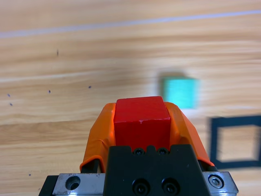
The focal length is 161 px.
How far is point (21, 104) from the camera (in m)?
0.265
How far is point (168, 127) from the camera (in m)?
0.113
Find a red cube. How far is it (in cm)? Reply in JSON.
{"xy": [141, 122], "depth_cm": 11.2}
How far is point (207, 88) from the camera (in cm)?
25.0
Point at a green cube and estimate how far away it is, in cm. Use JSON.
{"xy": [179, 93], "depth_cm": 21.3}
